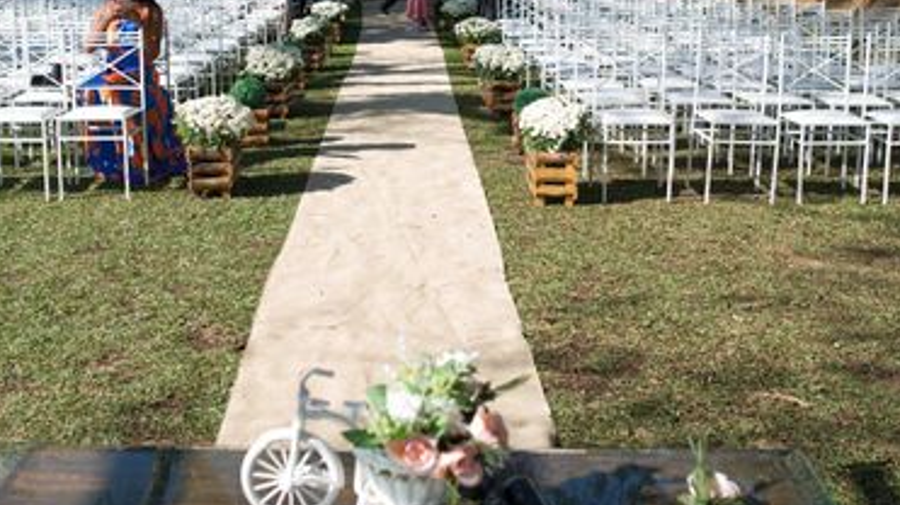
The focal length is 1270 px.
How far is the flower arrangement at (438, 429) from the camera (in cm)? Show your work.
Opposite edges: (347, 432), (509, 433)
Actual size ≈ 35.4 cm
Apparent size = sqrt((509 - 347)^2 + (433 - 432)^2) = 162 px
Distance from the camera = focal length * actual size / apparent size = 1270 * 35.4 / 162 = 277.5 cm
